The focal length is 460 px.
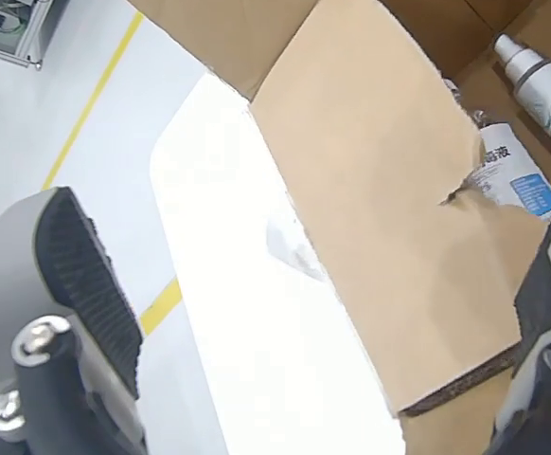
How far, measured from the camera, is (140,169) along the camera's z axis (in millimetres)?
2125

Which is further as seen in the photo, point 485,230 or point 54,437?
point 485,230

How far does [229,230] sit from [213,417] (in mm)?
1137

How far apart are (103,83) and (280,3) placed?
2.559 meters

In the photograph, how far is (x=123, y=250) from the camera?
2.139m

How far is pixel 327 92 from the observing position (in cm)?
26.6

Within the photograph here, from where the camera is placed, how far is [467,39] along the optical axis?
1.083 ft

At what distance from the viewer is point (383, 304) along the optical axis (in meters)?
0.227

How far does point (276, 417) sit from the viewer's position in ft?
1.636

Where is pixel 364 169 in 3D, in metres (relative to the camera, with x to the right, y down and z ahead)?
(0.048, -0.031, 0.240)

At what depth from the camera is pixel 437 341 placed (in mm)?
205

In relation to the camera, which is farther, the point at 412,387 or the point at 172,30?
the point at 172,30

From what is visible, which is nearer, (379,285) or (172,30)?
(379,285)

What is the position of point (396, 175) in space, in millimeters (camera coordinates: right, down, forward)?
(61, -26, 225)

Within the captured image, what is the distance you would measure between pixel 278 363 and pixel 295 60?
0.334 meters

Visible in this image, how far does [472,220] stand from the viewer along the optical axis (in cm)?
19.6

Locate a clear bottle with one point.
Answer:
(518, 181)

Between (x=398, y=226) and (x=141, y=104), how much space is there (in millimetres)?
2176
